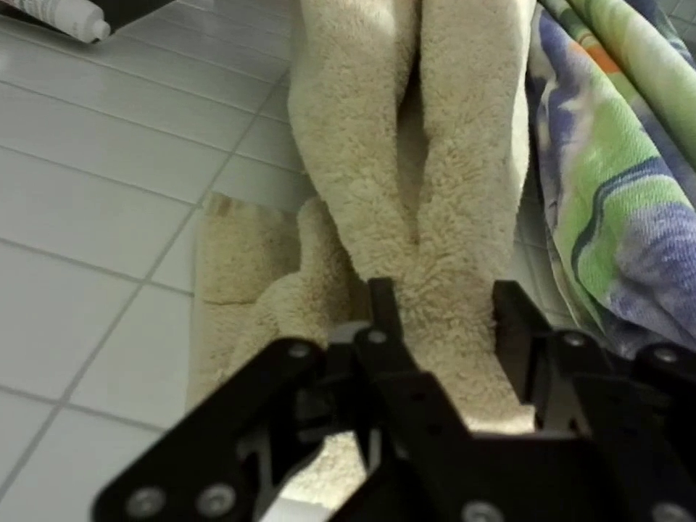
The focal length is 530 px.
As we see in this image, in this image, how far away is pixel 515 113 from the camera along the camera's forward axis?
0.838 ft

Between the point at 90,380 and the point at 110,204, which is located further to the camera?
the point at 110,204

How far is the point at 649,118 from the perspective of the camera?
34.4 centimetres

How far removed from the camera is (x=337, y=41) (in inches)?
9.99

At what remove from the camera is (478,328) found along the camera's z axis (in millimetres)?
166

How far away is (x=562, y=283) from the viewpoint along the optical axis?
32.2cm

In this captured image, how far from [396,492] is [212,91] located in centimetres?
41.4

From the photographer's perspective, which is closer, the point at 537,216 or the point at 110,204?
the point at 110,204

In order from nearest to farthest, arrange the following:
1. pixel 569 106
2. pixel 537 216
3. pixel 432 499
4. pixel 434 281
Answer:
pixel 432 499 < pixel 434 281 < pixel 569 106 < pixel 537 216

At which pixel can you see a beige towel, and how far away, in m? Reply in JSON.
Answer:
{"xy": [359, 108], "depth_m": 0.221}

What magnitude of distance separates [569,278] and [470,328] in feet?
0.559

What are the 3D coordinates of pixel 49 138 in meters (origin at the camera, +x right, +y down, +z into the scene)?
(-0.181, -0.074, 0.325)

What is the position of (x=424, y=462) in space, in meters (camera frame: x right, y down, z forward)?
(0.011, 0.030, 0.078)

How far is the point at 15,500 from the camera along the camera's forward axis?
17.1cm

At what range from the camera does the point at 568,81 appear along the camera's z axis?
403 millimetres

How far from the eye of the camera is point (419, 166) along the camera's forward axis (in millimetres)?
207

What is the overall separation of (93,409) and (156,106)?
25.8cm

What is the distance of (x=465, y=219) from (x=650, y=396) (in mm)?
82
